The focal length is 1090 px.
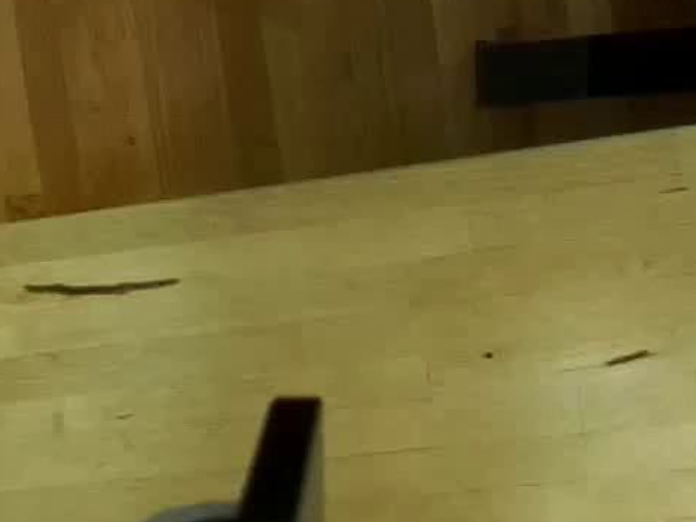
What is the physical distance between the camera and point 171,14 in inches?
60.00

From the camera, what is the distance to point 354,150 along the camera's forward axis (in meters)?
1.47

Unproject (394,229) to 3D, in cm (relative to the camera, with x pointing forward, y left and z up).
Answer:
(53.9, -2.3, 1.5)

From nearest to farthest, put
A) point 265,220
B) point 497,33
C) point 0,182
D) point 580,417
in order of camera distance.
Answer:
1. point 580,417
2. point 265,220
3. point 497,33
4. point 0,182

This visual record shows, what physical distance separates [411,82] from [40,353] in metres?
0.95

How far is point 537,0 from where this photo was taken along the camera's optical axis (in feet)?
4.60

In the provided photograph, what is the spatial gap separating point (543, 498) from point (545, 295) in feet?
0.33

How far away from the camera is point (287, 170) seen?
1.50 metres

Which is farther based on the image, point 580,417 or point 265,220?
point 265,220

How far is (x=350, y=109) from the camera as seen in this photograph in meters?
1.47

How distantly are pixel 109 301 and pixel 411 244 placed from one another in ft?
0.53

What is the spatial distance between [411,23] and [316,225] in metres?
0.95

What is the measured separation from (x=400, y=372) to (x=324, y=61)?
3.262 feet

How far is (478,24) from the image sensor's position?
1.43 metres

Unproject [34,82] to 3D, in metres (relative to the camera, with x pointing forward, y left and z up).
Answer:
(1.574, 0.436, 0.248)

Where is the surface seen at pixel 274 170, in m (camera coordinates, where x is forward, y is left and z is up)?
(1.500, 0.099, 0.122)

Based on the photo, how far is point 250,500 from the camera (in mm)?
127

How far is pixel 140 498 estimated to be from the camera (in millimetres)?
571

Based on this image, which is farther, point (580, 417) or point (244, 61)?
point (244, 61)

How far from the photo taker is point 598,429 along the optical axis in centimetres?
51.8

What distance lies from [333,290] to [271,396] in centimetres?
6.3

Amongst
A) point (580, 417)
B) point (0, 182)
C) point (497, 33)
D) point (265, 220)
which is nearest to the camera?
point (580, 417)
